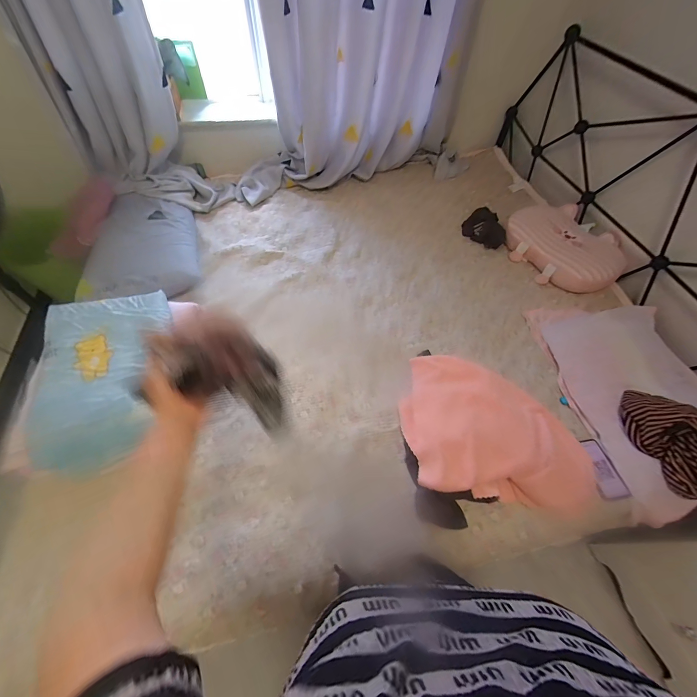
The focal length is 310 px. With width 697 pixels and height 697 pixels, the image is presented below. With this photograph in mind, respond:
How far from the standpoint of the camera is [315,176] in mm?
1473

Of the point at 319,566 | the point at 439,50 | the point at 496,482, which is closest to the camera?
the point at 319,566

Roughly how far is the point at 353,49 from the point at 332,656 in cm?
160.3

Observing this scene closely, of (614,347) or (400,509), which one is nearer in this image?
(400,509)

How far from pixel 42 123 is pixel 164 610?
1565 millimetres

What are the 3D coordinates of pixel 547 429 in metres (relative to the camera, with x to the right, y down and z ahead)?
(0.552, 0.224, 0.866)

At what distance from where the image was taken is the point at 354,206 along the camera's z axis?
145.8 cm

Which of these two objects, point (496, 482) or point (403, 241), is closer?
point (496, 482)

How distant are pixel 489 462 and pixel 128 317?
1068 mm

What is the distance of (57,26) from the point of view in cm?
92.6

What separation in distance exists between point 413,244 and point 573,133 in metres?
0.739

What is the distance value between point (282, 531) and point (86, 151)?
149.9 centimetres

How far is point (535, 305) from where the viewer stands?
116.4 cm

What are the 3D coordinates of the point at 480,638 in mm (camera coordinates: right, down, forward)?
(105, 230, 248)

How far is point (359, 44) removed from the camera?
1.126 metres

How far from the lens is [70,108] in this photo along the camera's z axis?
1.081 metres

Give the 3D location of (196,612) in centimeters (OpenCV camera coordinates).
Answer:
(-32.5, 56.2, 66.4)

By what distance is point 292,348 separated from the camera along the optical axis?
3.468 ft

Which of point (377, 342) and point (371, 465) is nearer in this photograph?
point (371, 465)

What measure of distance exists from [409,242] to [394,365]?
578mm

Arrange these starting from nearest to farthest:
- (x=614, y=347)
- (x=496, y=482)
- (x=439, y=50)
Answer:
(x=496, y=482)
(x=614, y=347)
(x=439, y=50)

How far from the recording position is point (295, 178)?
4.782ft

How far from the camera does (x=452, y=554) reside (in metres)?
0.773
